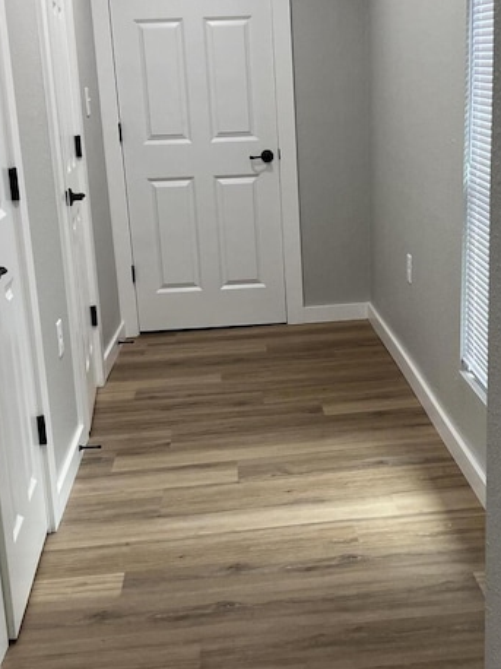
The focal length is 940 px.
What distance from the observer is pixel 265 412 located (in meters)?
3.87

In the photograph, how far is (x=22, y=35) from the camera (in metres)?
2.92

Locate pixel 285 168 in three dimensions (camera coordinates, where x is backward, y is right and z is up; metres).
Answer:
(-4.91, 0.19, 0.87)

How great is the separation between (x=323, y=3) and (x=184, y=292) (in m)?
1.66

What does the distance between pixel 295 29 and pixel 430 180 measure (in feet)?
5.42

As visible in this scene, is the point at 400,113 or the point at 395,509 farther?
the point at 400,113

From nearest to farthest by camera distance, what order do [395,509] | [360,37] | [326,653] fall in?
[326,653] → [395,509] → [360,37]

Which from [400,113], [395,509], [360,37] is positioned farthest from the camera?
[360,37]

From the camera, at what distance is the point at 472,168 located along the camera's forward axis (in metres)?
2.98

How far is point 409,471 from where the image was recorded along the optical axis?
10.6ft

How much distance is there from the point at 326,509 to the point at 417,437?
675 millimetres

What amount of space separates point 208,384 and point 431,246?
1.27 metres

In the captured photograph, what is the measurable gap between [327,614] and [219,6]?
3320 mm

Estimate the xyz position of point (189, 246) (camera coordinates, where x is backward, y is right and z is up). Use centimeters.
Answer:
(-502, -32, 47)

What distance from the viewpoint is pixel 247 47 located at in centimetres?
477

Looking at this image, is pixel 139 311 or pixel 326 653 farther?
pixel 139 311

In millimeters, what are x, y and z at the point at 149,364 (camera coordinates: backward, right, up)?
(-4609, -487, -145)

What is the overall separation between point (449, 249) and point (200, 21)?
215 cm

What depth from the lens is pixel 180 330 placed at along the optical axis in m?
5.13

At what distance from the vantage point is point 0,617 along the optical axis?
2.32 m

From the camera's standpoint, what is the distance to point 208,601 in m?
2.53

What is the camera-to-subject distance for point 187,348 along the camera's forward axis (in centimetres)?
483

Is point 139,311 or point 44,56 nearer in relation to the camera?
point 44,56
